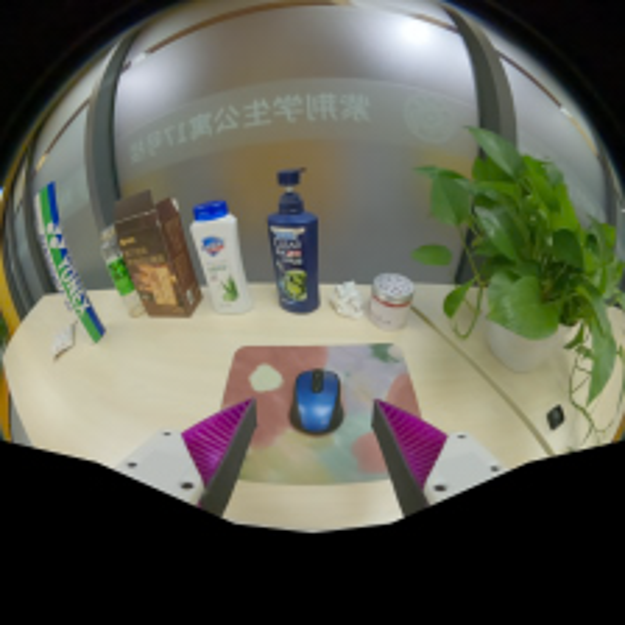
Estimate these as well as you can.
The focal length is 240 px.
[request] What's the blue mouse's width, in inches? Round it.
[reply] Around 2 in across.
[request] What distance is the light wooden table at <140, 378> from the camera at, in inches? Round it.
[reply] 13 in.
[request] How much distance lies between the brown box at <152, 249> and the pastel multicoloured mouse mat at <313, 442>, point to point, in inches? Round it.
[reply] Best guess: 15 in.
[request] quick check: the blue bottle at <288, 235> or the pastel multicoloured mouse mat closer to cam?
[reply] The pastel multicoloured mouse mat, I think.
[request] Which sits further from the lens, the white bottle at <213, 252> or the blue mouse?
[reply] I'd go with the white bottle.
